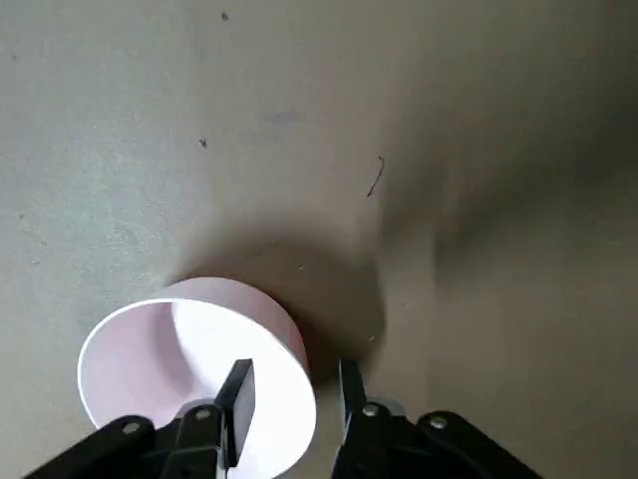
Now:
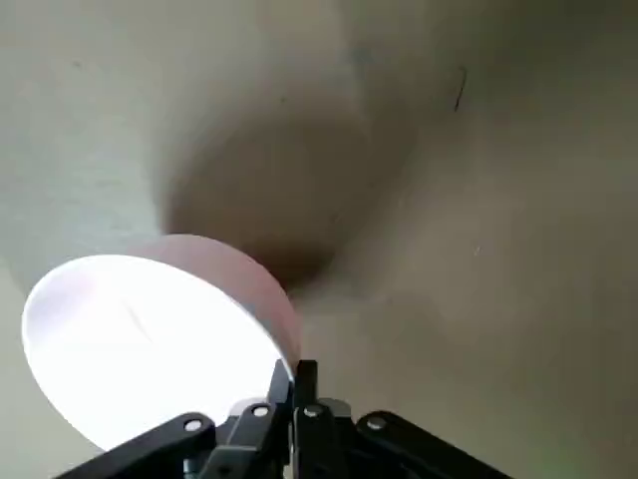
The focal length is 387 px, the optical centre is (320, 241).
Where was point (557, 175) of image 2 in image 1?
[462, 283]
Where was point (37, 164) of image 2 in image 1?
out of view
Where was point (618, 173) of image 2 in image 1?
[522, 298]
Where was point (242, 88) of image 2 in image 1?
[171, 121]
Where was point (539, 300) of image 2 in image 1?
[429, 403]
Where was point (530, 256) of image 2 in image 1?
[425, 356]
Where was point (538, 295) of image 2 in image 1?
[429, 397]
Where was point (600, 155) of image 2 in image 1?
[506, 276]
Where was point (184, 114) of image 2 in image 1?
[113, 129]
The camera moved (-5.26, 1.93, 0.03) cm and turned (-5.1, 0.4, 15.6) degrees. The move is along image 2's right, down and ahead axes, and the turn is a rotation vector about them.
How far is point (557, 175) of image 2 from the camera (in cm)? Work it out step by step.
Match in image 1: (462, 283)
Lens distortion: small
Without the rotation = (462, 283) rotated by (5.1, -0.4, -15.6) degrees = (460, 210)
Shift in x = 460 - 557 = -97 px
Pixels from centre = 460 - 320 = 140 px
Depth = (focal length × move right - pixels from centre × move ahead) / shift = (387 × (-5.26) - 140 × 0.03) / (-97) = (-2035.62 - 4.2) / (-97) = -2039.82 / (-97) = 21.0 cm
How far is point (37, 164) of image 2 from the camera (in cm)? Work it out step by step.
Match in image 1: out of view, so can't triangulate
Estimated depth ≈ 19.4 cm
